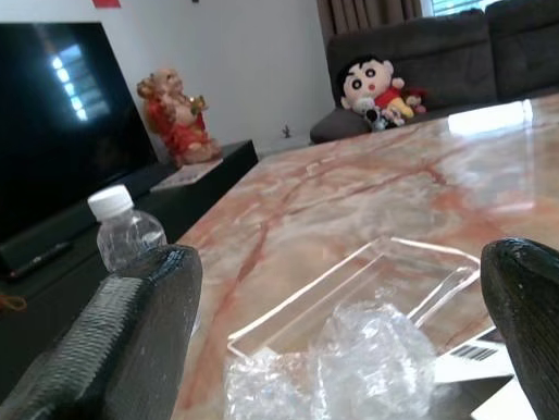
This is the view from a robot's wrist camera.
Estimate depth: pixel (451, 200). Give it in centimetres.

It's roughly 46.2 cm from the lens.

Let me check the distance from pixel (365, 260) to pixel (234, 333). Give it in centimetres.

Just about 13.2 cm.

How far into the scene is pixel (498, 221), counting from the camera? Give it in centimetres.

I'd estimate 39.0 cm.

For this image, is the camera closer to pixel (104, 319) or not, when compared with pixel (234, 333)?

Yes

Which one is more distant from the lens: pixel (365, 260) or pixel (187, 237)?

Pixel (187, 237) is further away.

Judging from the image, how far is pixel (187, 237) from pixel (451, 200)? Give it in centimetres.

It comes to 34.5 cm.

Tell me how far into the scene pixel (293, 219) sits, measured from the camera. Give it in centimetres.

Approximately 55.3 cm.

